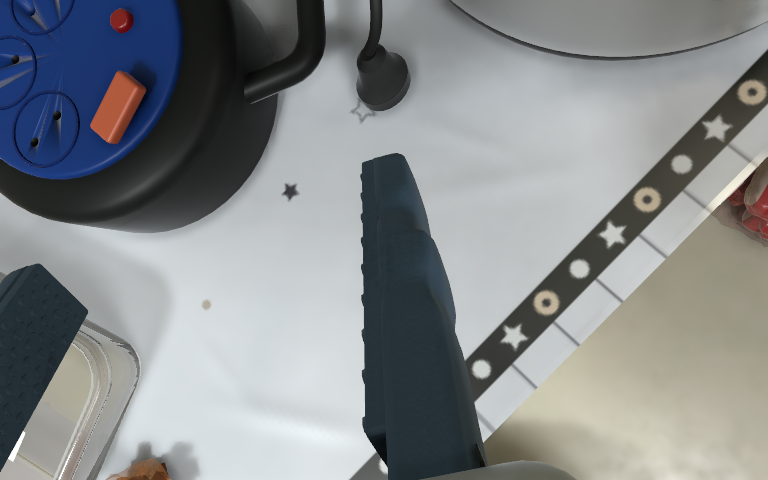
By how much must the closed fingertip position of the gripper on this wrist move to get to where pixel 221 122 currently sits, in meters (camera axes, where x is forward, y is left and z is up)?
(0.137, 0.084, 0.051)

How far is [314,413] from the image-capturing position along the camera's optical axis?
30.8cm

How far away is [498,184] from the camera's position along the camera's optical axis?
297 mm

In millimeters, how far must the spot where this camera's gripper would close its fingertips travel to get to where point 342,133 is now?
194

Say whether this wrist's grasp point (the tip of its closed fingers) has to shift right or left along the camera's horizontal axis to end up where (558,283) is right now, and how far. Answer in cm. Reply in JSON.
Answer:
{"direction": "right", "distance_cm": 10.1}

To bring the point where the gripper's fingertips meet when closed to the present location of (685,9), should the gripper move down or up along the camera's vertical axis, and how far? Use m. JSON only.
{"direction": "up", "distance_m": 0.085}

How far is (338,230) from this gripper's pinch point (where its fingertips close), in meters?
0.181

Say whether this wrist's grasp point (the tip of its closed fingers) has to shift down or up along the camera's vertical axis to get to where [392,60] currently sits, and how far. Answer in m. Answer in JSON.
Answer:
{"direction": "up", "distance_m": 0.089}

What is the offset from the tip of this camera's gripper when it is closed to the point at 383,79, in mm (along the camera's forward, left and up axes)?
(152, -3, 79)

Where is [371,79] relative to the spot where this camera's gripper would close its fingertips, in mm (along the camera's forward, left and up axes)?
(149, 4, 78)

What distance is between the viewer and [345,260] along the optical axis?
31.3 cm

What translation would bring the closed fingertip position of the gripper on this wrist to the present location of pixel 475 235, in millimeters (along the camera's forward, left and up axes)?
(162, -56, -9)

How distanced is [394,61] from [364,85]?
0.071ft

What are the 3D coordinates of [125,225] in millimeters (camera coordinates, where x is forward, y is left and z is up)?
(300, 151, 8)

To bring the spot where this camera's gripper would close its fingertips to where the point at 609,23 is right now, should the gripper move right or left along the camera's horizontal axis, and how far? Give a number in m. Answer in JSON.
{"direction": "right", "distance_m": 0.105}

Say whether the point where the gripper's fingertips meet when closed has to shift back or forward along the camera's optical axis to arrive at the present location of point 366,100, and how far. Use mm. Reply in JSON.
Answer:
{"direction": "forward", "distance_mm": 168}

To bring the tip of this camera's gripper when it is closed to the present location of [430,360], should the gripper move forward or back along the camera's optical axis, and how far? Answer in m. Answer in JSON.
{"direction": "back", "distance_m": 0.060}

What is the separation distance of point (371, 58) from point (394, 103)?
44 mm

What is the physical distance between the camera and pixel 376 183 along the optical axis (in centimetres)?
11.8

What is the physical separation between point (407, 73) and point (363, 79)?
0.101 feet
